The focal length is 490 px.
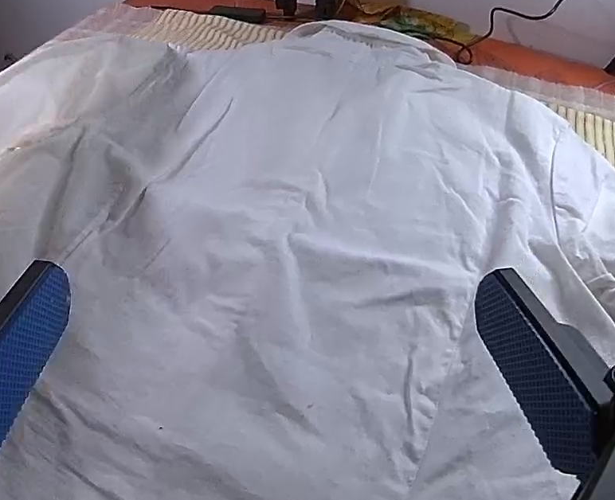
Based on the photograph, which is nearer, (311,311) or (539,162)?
(311,311)

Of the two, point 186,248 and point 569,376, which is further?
point 186,248

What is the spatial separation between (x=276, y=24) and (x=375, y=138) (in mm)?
238

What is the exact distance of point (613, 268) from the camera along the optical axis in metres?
0.254

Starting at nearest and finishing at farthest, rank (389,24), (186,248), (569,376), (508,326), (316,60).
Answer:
(569,376) < (508,326) < (186,248) < (316,60) < (389,24)

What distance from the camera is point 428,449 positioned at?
21.1 centimetres

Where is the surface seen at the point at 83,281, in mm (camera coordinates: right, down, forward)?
(-129, 24, 267)

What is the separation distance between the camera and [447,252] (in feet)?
0.944

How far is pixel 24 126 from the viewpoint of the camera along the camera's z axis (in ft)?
1.231

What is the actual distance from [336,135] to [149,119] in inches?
6.02

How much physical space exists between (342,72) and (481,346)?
27.6 centimetres

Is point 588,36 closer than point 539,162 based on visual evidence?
No

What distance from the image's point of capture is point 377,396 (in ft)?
0.758

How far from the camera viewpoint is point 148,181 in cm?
32.2

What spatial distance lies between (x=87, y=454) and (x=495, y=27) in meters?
0.538

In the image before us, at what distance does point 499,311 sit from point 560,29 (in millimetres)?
484

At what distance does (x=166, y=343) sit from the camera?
24.6 centimetres

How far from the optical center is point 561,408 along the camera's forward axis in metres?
0.076

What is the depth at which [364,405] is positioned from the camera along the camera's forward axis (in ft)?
0.748

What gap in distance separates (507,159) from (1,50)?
3.492 ft

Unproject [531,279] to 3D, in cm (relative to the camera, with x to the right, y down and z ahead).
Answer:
(13.0, 2.3, 26.6)

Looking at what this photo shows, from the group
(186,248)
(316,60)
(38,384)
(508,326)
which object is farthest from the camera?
(316,60)

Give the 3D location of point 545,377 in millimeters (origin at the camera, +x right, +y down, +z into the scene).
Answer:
(44, 26, 83)
